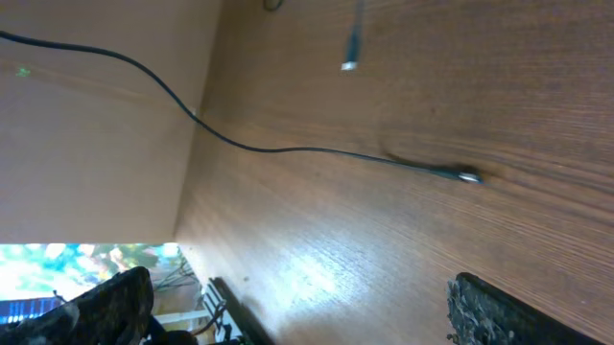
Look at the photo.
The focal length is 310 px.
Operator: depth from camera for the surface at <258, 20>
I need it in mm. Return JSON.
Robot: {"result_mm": 661}
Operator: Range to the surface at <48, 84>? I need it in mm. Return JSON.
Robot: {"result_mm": 695}
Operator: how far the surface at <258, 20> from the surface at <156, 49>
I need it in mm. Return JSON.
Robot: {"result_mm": 315}
